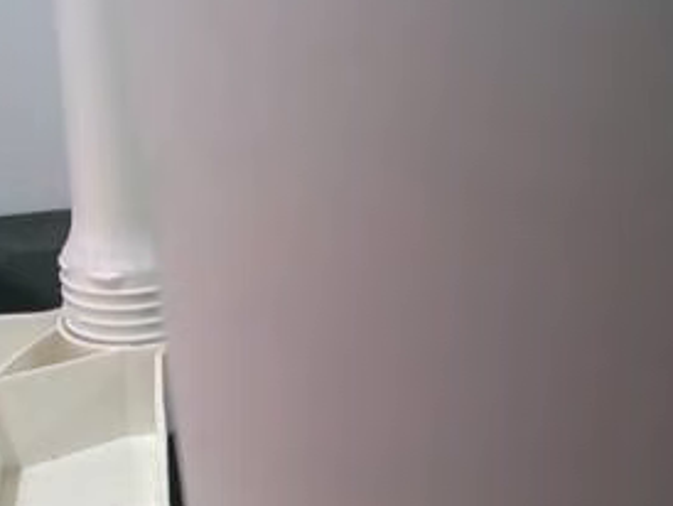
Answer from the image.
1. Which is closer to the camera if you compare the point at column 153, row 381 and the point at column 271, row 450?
point at column 271, row 450
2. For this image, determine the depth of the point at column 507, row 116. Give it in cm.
4.5
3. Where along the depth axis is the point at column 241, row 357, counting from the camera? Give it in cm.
5.5
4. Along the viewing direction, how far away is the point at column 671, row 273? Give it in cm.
4.5
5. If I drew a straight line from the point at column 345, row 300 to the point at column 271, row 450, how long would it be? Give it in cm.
1.1
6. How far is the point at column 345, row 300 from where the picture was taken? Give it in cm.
5.0
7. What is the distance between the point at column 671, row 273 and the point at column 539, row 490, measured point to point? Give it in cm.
1.3
